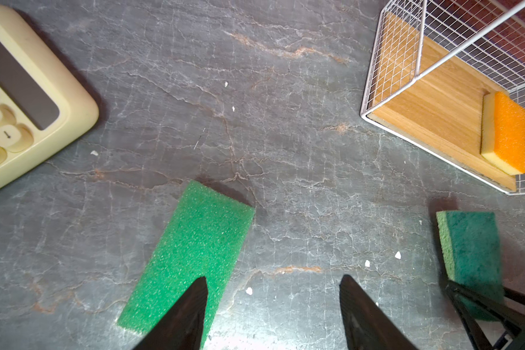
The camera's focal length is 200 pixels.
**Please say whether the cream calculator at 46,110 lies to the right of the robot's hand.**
Nope.

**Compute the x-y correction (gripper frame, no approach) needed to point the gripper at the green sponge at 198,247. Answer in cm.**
Left 6.4 centimetres, then down 4.3 centimetres.

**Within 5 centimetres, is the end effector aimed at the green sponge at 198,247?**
Nope.

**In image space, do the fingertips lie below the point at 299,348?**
Nope.

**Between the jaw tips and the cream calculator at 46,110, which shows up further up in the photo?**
The cream calculator at 46,110.

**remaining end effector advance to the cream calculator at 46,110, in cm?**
10.5 centimetres.

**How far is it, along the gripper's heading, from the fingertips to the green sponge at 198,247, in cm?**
6.8 centimetres.

